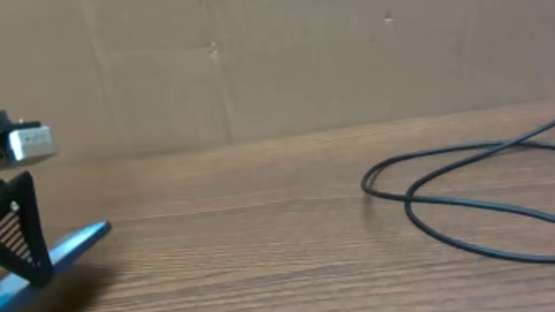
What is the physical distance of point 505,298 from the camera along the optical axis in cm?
35.3

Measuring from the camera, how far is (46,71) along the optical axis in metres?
0.644

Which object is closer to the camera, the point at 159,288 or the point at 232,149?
the point at 159,288

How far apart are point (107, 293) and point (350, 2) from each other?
15.10 inches

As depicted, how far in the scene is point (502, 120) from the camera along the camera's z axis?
0.573 m

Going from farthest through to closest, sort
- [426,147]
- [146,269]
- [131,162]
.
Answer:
[131,162] > [426,147] > [146,269]

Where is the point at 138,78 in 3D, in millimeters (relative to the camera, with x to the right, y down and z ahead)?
(-173, -96, 636)

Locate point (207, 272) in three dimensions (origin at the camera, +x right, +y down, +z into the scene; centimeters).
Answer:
(-5.8, 9.5, 42.4)

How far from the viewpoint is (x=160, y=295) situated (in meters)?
0.406

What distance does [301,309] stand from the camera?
369 millimetres

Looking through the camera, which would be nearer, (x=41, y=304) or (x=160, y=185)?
(x=41, y=304)

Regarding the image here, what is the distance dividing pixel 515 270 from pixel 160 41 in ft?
1.426

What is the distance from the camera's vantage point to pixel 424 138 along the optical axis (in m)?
0.568

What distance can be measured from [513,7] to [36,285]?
51.2 cm

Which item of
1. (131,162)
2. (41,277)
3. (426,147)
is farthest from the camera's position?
(131,162)

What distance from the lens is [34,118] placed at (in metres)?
0.675

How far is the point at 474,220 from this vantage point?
0.429m

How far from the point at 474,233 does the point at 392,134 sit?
193 millimetres

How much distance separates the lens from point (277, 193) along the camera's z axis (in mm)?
521

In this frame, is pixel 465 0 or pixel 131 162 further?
pixel 131 162

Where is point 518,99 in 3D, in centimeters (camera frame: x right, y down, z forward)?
(24.8, -5.9, 60.2)

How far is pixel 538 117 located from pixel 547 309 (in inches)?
10.94

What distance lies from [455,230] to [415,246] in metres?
0.034
